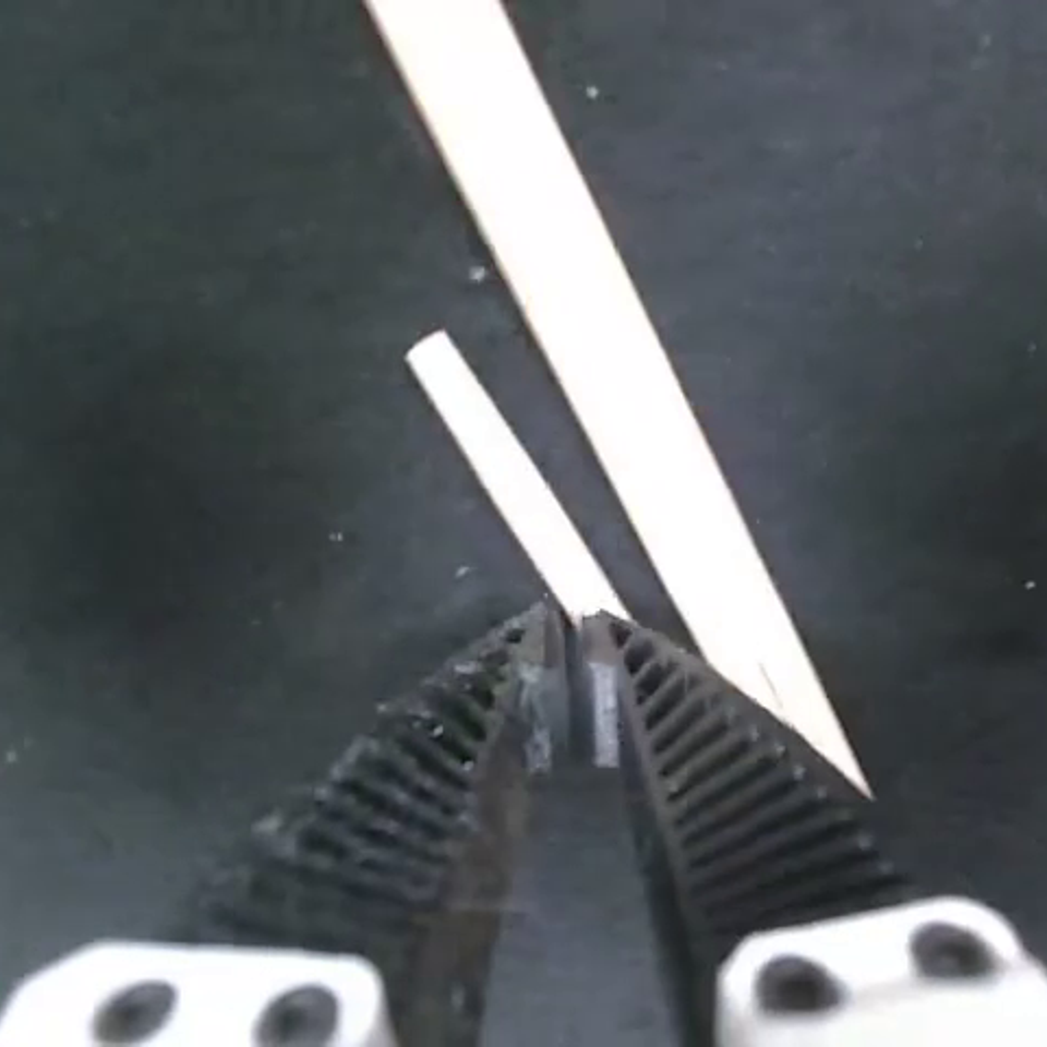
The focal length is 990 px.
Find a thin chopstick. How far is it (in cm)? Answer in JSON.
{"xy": [502, 467], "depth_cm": 13.1}
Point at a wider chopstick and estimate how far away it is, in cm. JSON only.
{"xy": [590, 352], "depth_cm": 12.4}
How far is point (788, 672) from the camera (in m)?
0.145
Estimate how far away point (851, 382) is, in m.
0.127
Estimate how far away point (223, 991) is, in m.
0.072
